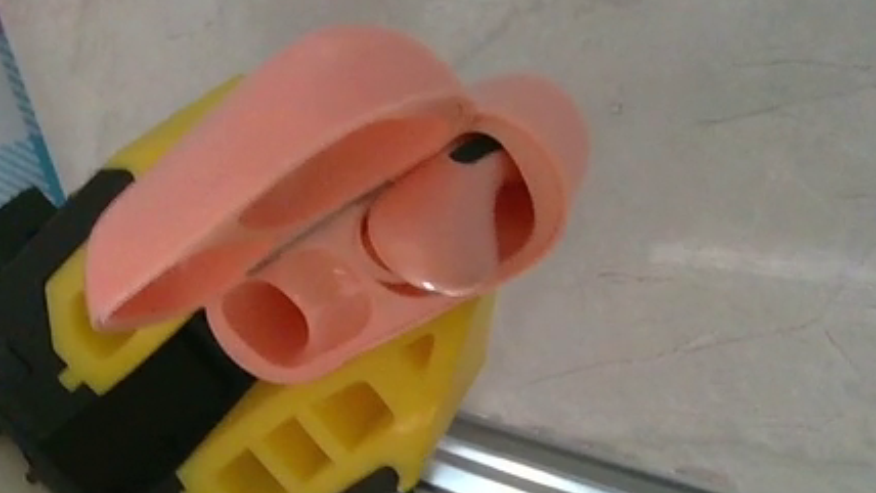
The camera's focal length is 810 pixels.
When sorting by increasing size, is it an error if the salmon-pink earbud at <453, 217> comes earlier than the salmon-pink charging case at <359, 191>?
(A) no
(B) yes
Answer: (A)
For the sentence 'the salmon-pink earbud at <453, 217> is ___ than the salmon-pink charging case at <359, 191>', which word would give a correct statement, bigger or smaller?
(A) bigger
(B) smaller
Answer: (B)
